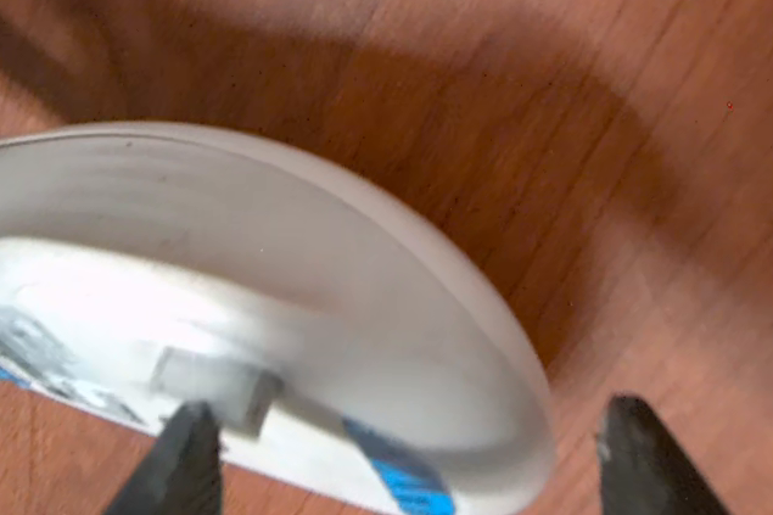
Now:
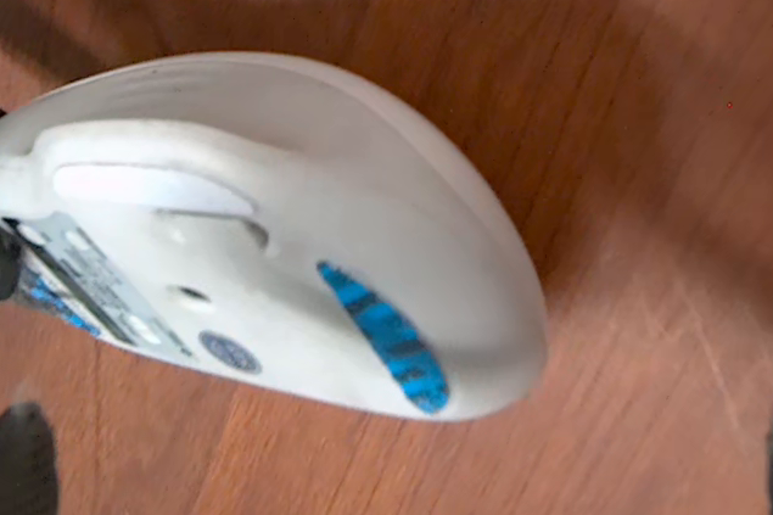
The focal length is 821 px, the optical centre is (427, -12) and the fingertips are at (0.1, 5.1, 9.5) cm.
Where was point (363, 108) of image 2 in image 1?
[368, 223]
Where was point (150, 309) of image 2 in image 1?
[104, 387]
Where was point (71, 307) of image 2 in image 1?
[1, 364]
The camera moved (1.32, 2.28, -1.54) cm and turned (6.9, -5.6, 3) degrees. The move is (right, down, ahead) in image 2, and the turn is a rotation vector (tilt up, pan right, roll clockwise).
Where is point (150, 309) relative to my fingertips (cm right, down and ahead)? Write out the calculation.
In image 1: (104, 387)
Lens distortion: small
Without the rotation = (104, 387) rotated by (-6.9, 5.6, -3) degrees = (199, 517)
Disparity in y = 517 - 309 = 208 px
Pixels from centre = 517 - (-12) = 529 px
Depth = (focal length * move down - pixels from centre * move ahead) / disparity = (821 * 2.28 - 529 * (-1.54)) / 208 = (1871.88 - (-814.66)) / 208 = 2686.54 / 208 = 12.9 cm
Right of the camera: about -4.4 cm
Down from the camera: about 4.7 cm
Offset = (right, down, depth) - fingertips = (-4.4, 4.7, 12.9) - (0.1, 5.1, 9.5) = (-4.5, -0.4, 3.4) cm
Would closing now pinch that exact spot? no
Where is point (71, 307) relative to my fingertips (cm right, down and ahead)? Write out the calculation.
In image 1: (1, 364)
Lens distortion: small
Without the rotation = (1, 364) rotated by (-6.9, 5.6, -3) degrees = (97, 491)
Disparity in y = 491 - 307 = 184 px
Pixels from centre = 491 - (-12) = 503 px
Depth = (focal length * move down - pixels from centre * move ahead) / disparity = (821 * 2.28 - 503 * (-1.54)) / 184 = (1871.88 - (-774.62)) / 184 = 2646.5 / 184 = 14.4 cm
Right of the camera: about -6.2 cm
Down from the camera: about 5.2 cm
Offset = (right, down, depth) - fingertips = (-6.2, 5.2, 14.4) - (0.1, 5.1, 9.5) = (-6.3, 0.1, 4.9) cm
Would closing now pinch that exact spot? no
